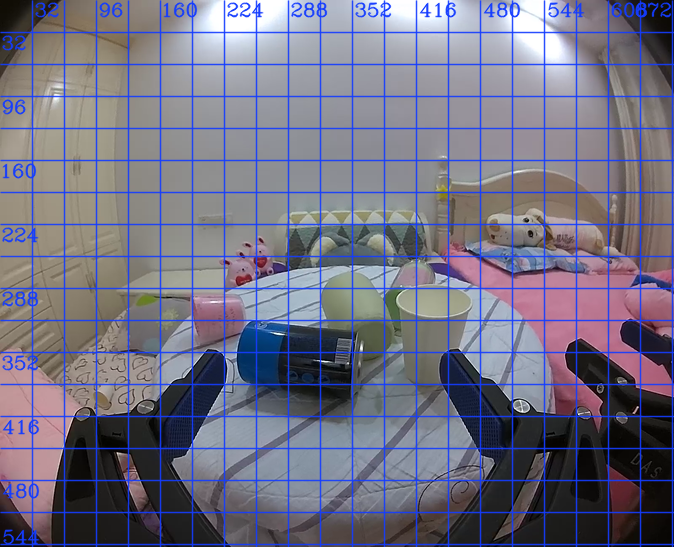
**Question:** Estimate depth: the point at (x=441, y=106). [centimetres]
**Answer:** 107.3

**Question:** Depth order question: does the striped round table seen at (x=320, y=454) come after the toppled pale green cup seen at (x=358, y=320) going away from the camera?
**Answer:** No

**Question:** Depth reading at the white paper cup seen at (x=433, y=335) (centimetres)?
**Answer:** 20.3

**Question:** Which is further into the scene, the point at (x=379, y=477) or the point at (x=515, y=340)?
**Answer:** point at (x=515, y=340)

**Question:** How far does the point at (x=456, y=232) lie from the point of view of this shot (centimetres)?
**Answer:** 126.5

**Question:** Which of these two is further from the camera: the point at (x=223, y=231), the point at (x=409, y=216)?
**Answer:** point at (x=223, y=231)

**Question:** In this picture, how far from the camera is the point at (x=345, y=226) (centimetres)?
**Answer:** 118.3

